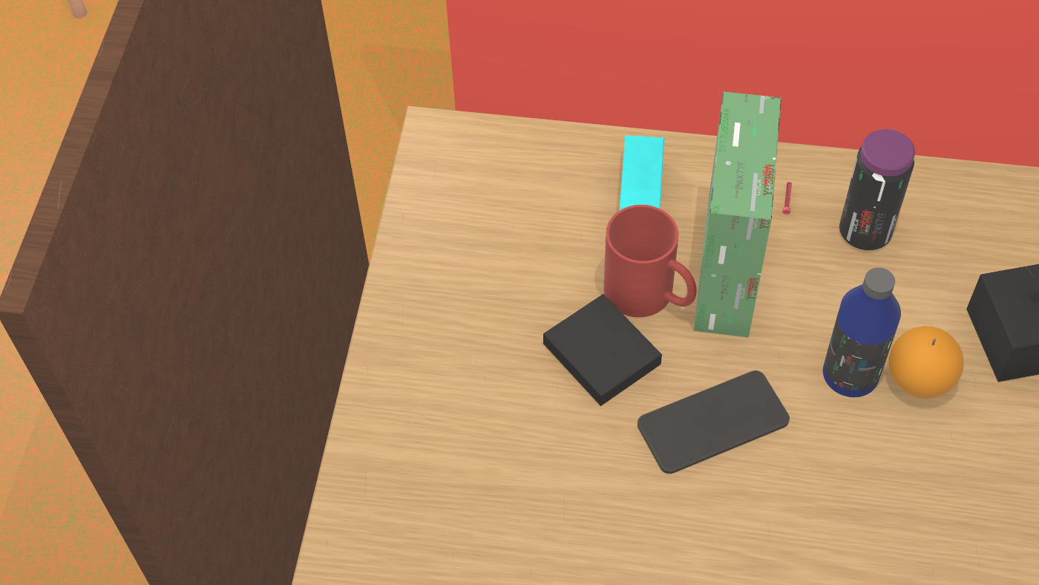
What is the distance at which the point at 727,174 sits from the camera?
1.544 m

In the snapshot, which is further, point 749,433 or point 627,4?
point 627,4

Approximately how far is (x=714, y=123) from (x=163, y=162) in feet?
3.833

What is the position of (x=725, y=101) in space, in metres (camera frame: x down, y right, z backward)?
(-0.201, 0.216, -1.597)

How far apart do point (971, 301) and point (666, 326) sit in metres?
0.339

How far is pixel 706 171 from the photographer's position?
1.827 meters

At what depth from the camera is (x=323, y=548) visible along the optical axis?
61.61 inches

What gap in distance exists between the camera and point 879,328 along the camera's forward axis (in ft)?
5.056

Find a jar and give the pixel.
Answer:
[877,189]

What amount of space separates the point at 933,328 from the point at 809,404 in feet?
0.505

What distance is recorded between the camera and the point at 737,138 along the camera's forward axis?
5.149 ft

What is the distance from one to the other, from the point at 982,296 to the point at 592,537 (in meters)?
0.503

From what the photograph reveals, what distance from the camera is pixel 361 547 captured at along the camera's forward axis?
1.564 metres

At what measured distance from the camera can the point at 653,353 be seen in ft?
5.446

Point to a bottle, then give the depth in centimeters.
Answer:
[862,335], 155.0 centimeters

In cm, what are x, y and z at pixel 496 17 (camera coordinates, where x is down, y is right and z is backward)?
(-39.2, -3.3, -217.1)

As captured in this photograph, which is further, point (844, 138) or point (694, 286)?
point (844, 138)

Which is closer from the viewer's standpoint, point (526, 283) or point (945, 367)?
point (945, 367)

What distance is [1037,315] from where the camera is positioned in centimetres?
161.7
